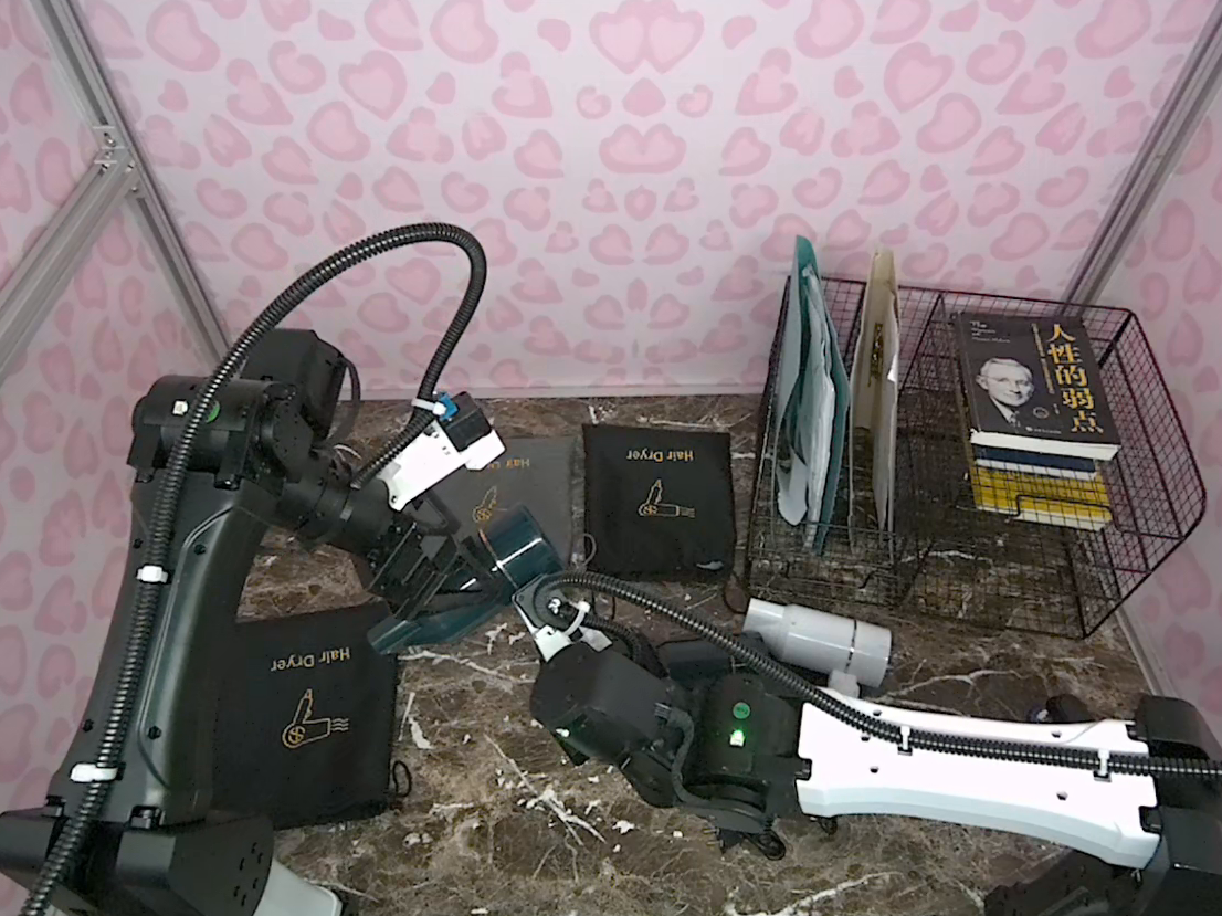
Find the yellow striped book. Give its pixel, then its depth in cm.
(996, 472), 98.9 cm
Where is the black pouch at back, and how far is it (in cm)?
(648, 490), 111.9 cm
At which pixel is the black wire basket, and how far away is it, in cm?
(1053, 428), 88.3 cm
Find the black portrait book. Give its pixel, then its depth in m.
(1034, 383), 0.934 m
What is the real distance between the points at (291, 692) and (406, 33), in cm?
73.5
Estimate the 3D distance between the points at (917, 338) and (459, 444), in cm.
70.7
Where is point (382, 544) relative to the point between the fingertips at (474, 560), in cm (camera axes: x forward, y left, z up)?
-8.6, 5.2, 2.2
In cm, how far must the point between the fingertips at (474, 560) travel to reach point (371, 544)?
10.8
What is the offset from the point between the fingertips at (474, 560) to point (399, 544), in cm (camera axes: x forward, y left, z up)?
-10.2, 3.7, 2.3
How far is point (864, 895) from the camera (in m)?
0.804
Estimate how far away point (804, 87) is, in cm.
93.8
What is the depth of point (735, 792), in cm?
49.1
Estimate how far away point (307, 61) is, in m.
0.905
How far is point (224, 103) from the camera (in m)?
0.934
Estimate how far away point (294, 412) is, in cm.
49.8
